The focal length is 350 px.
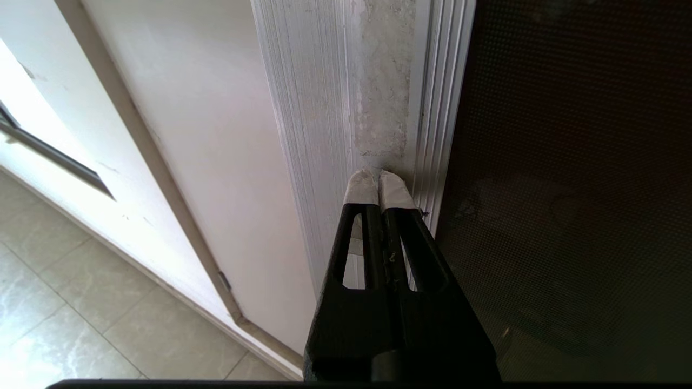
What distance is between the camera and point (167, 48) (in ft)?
1.682

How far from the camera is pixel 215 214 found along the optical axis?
2.685 ft

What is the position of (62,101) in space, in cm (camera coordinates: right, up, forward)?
(-69.5, 22.9, 85.3)

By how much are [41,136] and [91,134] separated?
0.936 m

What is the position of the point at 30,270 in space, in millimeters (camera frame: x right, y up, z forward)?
(-1627, -387, 1794)

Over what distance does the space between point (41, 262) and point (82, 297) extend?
40.7 cm

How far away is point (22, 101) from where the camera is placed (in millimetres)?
1326

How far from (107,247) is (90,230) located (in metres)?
0.174

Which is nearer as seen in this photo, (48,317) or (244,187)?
(244,187)

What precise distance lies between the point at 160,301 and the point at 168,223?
0.835 meters

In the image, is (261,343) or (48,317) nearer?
(261,343)

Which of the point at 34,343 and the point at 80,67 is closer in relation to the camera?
the point at 80,67

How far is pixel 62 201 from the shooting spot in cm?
185.9

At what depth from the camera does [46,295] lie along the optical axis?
1678mm

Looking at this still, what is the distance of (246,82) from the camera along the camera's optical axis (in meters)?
0.457

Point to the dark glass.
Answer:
(568, 161)

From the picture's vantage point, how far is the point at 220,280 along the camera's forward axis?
1133 millimetres

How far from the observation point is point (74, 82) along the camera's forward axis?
0.728 m
